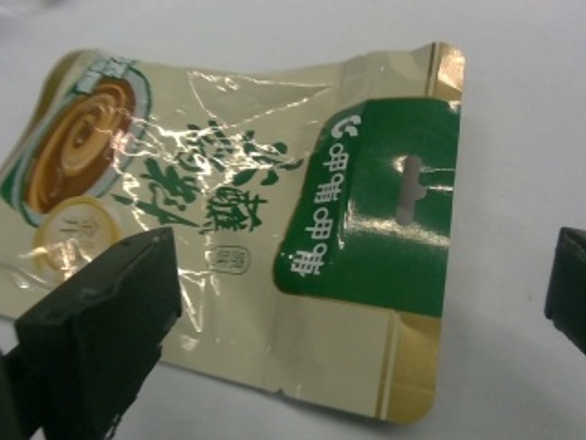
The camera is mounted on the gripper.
The surface at (339, 286) further away than the surface at (502, 72)? (Y/N)
Answer: N
Compute the depth of the surface at (209, 406) in camera coordinates. [centimetres] Tell me briefly.
Answer: About 12.2 cm from the camera.
Looking at this photo, what's the depth of the surface at (438, 182)? [centimetres] Tell me briefly.
Answer: Estimated at 11.6 cm.
Is the surface at (171, 369) in excess of 20 cm from the lens? (Y/N)
Answer: N
the depth at the surface at (317, 261)? [centimetres] Tell me briefly.
Answer: About 11.7 cm.
Depth of the surface at (226, 81) from the viewer? [centimetres] Answer in a sentence.
Answer: It's about 17.1 cm away.
